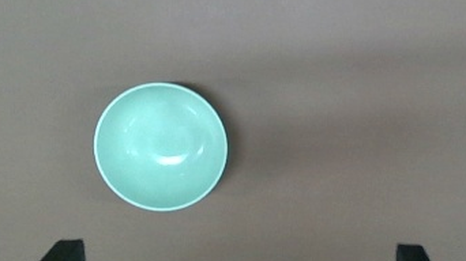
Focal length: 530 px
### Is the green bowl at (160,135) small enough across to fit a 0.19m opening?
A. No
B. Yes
B

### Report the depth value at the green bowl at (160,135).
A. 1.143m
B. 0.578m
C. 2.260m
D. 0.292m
B

